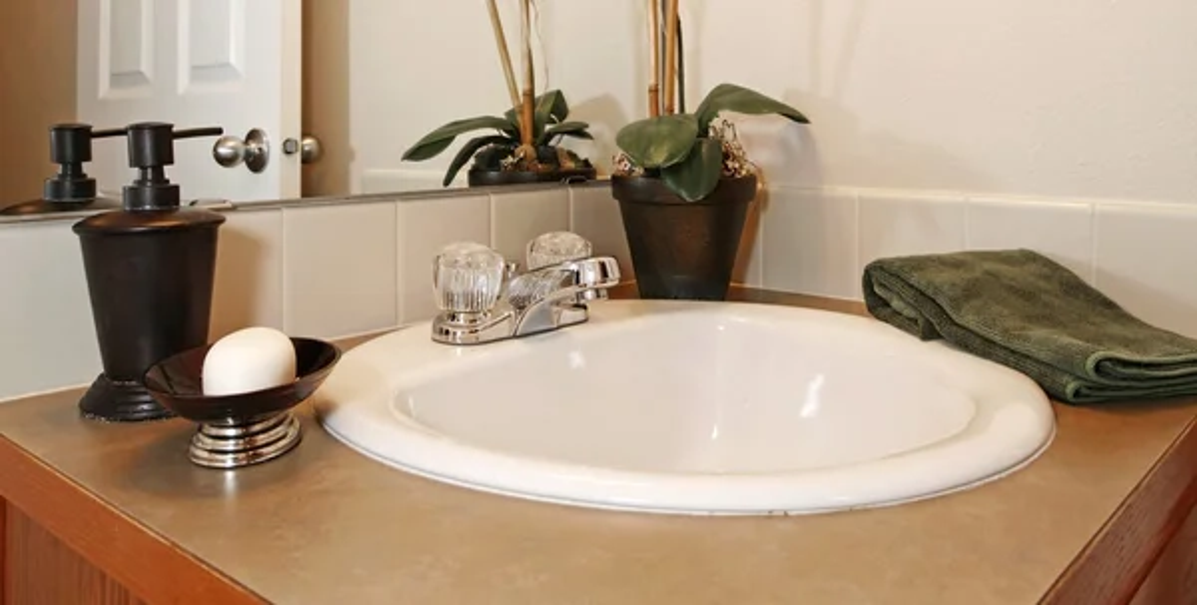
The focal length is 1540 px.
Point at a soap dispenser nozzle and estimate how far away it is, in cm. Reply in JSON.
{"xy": [156, 162], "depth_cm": 100.0}
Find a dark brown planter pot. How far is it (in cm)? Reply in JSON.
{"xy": [683, 236], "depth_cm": 134.2}
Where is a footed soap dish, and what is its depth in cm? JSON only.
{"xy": [240, 412], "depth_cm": 87.3}
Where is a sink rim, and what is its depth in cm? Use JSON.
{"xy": [681, 492], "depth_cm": 82.3}
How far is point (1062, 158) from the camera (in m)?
1.297
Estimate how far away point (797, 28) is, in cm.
144.7
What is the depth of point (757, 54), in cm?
148.2
